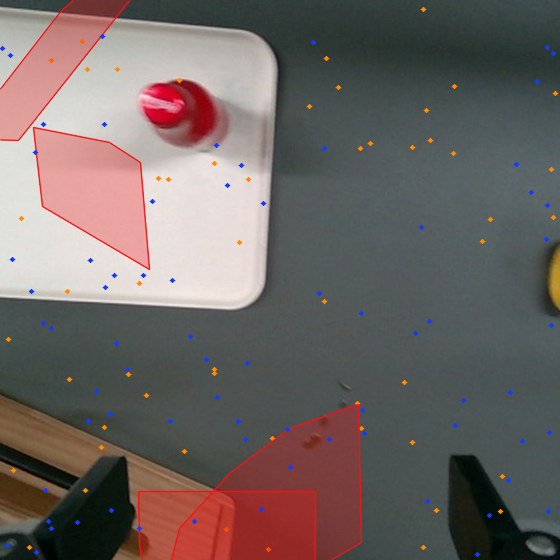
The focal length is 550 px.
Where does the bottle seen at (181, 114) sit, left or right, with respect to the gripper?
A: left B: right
A
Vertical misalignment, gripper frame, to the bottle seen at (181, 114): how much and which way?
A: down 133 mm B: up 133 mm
B
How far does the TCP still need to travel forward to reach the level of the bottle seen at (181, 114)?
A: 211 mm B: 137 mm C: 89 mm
A
